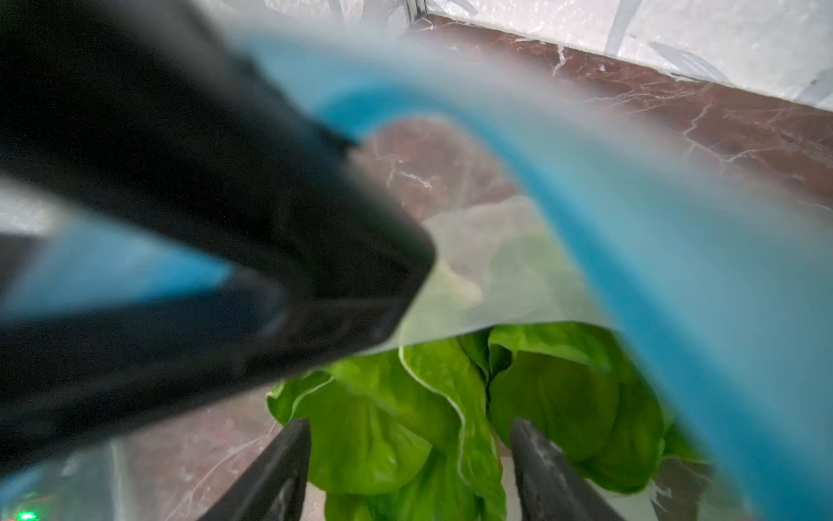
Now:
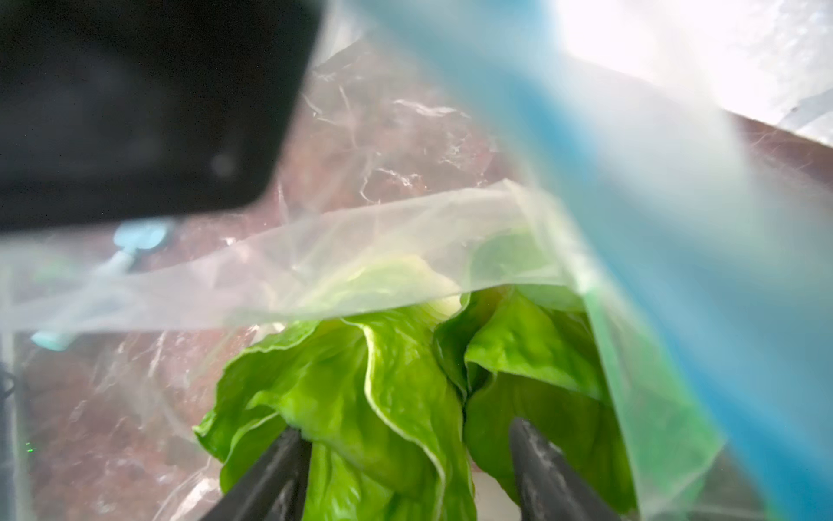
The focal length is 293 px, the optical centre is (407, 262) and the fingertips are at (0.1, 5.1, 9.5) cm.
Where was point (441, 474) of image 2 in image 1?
[462, 420]
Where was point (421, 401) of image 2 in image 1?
[445, 369]
